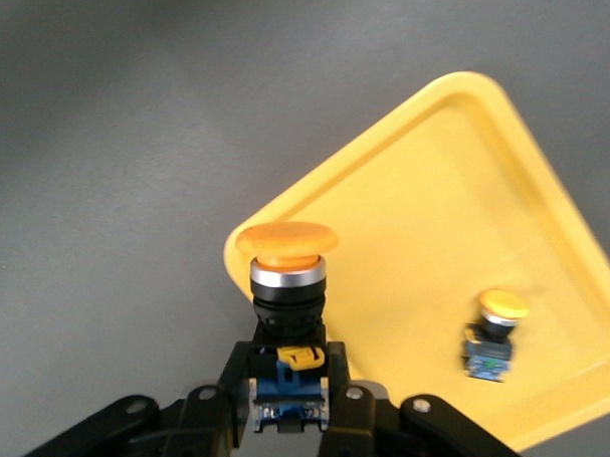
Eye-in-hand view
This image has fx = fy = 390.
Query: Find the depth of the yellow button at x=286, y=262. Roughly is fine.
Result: Roughly 14 centimeters.
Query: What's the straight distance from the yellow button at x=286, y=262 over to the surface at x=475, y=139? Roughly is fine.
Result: Roughly 25 centimeters.
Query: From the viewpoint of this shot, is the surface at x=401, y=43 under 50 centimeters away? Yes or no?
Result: Yes.
